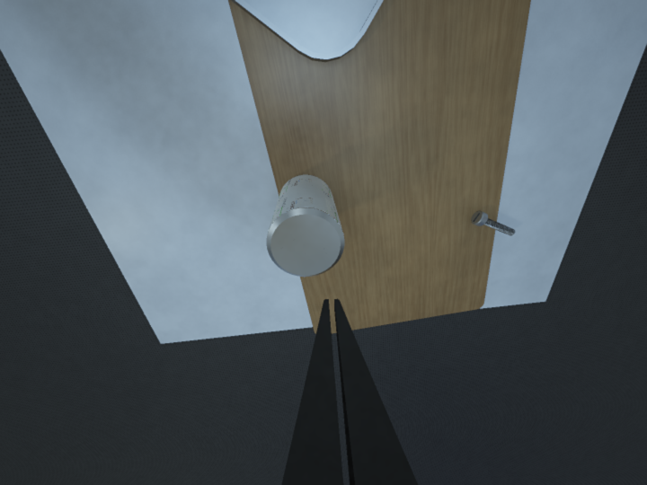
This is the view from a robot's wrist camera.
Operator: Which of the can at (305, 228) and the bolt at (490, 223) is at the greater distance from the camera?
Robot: The bolt.
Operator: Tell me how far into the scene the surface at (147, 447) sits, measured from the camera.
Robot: 195.6 cm.
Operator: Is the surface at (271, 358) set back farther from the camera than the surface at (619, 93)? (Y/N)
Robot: Y.
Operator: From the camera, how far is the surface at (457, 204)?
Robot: 33.8 cm.
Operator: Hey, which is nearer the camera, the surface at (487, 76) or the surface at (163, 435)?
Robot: The surface at (487, 76).
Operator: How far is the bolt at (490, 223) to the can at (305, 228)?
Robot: 26.6 cm.
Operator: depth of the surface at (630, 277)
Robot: 144.6 cm.
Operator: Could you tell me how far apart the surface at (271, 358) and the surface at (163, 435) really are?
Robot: 113.6 cm.
